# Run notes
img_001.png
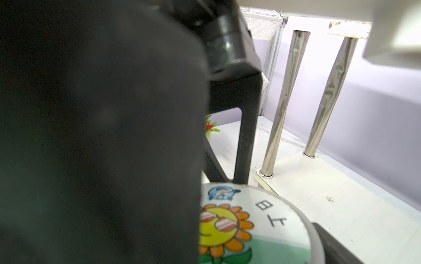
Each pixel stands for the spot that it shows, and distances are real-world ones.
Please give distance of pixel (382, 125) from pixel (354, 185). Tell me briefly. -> About 22.4 cm.
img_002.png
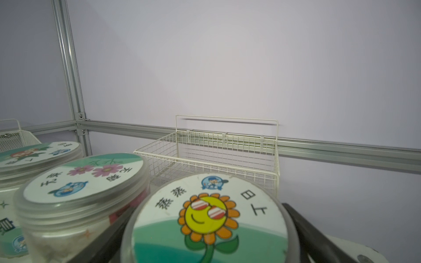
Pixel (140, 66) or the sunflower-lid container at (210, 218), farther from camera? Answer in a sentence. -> Pixel (140, 66) is further away.
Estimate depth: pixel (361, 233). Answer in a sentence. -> Its depth is about 31.4 cm.
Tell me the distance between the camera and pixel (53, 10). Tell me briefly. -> Approximately 53.0 cm.
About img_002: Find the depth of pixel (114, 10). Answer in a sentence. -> Its depth is about 45.1 cm.
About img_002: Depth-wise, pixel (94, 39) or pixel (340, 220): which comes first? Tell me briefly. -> Should be pixel (340, 220).
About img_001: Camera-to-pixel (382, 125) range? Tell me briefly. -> Maybe 48.6 cm.
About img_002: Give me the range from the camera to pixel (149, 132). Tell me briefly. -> 47.3 cm, roughly.
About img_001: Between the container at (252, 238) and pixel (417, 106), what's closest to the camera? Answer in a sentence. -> The closer one is the container at (252, 238).
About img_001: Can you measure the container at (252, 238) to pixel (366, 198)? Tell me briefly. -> Best guess: 43.5 cm.
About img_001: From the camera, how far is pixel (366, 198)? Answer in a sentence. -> I'd say 36.5 cm.
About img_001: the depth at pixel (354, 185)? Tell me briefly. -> Around 39.5 cm.
